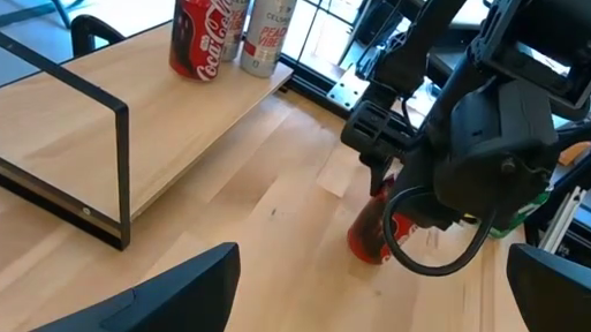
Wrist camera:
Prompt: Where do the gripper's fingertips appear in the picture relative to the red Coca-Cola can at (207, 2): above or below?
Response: below

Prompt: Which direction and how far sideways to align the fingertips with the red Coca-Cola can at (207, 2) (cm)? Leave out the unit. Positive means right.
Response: -16.5

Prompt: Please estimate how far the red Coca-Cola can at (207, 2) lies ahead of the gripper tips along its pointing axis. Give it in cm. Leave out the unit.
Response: 39.1

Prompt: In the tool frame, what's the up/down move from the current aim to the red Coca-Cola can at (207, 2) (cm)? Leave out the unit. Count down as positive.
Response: -11.7

